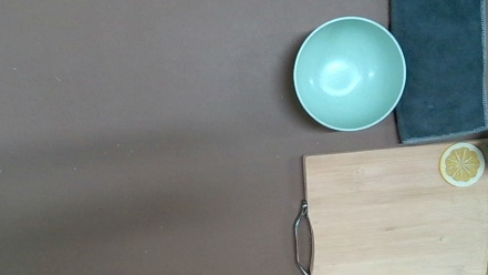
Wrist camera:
> Sorting detections by x descending, would the grey cloth near (438, 29) come before or after an object sitting exactly at the image centre?
before
> Which side of the image centre is crowded by the cutting board near (402, 234), left or right?
right
